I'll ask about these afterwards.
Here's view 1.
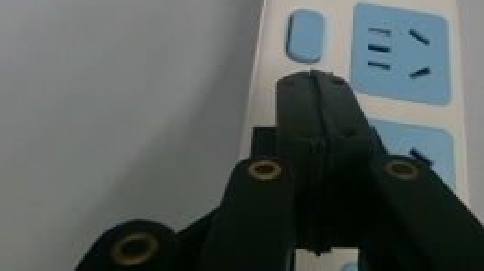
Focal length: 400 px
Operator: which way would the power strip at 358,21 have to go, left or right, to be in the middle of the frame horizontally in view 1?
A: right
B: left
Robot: B
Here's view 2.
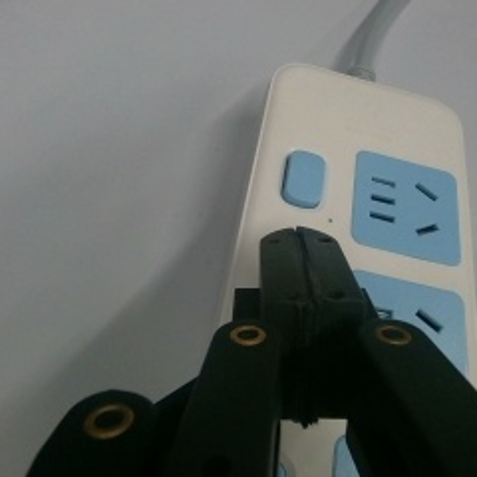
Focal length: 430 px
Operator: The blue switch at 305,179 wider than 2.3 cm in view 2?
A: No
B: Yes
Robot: A
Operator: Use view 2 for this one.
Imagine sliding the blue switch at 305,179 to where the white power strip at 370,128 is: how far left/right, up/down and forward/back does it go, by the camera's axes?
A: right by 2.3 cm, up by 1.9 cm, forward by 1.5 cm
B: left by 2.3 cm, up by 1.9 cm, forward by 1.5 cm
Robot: A
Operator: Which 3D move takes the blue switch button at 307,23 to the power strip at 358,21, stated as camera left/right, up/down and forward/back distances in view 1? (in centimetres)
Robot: right by 1.8 cm, up by 0.1 cm, forward by 0.4 cm
